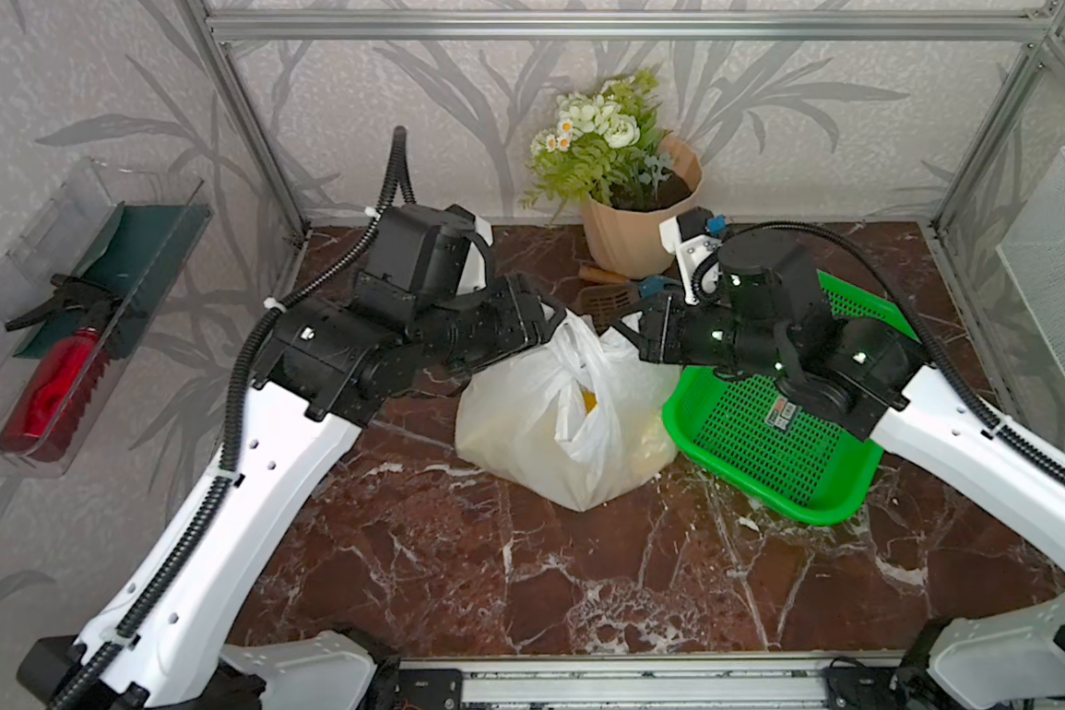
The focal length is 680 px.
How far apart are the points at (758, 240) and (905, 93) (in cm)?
69.8
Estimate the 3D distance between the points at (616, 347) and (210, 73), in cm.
75.4
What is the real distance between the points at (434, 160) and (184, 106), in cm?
37.5
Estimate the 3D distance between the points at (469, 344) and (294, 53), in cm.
69.7
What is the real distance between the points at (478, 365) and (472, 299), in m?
0.062
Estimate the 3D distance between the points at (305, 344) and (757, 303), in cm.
32.5
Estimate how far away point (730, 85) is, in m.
1.065
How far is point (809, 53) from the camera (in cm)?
102.4
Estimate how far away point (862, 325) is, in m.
0.526
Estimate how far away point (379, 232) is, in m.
0.481
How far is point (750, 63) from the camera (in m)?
1.036
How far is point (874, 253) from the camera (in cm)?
119.7
